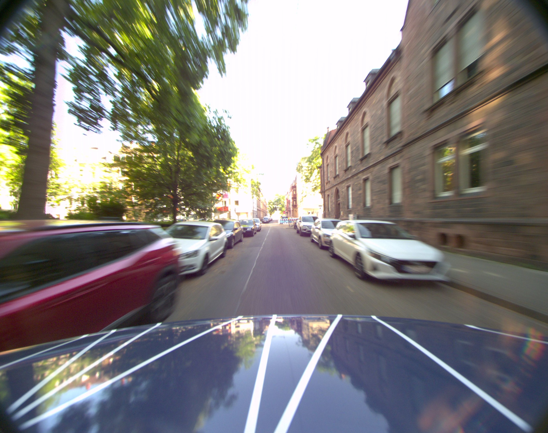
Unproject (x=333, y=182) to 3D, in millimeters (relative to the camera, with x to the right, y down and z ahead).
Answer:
(6382, -3894, 21077)

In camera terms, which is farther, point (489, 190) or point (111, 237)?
point (489, 190)

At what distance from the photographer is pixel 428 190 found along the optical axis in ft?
25.2

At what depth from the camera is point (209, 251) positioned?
584 centimetres

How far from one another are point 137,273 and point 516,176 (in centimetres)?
843

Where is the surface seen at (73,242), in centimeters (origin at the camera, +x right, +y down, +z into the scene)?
(-208, 24, 198)

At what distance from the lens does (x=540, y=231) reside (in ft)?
14.3

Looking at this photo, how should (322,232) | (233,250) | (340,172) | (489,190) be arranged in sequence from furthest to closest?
(340,172), (233,250), (322,232), (489,190)

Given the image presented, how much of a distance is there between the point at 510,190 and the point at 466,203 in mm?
1160

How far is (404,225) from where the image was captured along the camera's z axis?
9014 mm

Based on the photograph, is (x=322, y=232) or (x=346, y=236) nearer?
(x=346, y=236)

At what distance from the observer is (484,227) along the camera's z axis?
217 inches

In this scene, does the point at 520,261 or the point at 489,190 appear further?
the point at 489,190

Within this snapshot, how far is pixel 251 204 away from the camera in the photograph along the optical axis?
45183 millimetres

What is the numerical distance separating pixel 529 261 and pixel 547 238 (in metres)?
0.67

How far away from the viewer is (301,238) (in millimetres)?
14603

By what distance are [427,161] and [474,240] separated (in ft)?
11.4

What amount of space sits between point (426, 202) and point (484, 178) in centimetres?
229

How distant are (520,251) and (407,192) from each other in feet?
15.2

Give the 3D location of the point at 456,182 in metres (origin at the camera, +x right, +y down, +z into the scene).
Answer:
(6.13, -1.20, 6.50)

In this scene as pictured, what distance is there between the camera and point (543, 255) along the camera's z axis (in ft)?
14.2

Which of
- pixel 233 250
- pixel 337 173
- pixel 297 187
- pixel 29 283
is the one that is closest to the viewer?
pixel 29 283

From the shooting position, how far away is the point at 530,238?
454 cm
